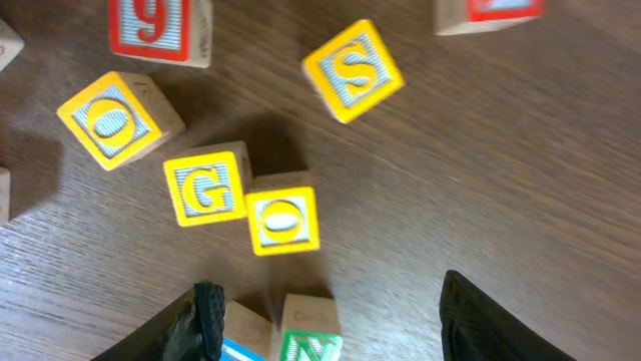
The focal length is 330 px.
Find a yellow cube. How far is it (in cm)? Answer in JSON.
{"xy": [281, 199], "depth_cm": 14.4}
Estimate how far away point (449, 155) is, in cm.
17.6
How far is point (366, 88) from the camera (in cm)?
13.4
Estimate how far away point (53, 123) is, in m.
0.159
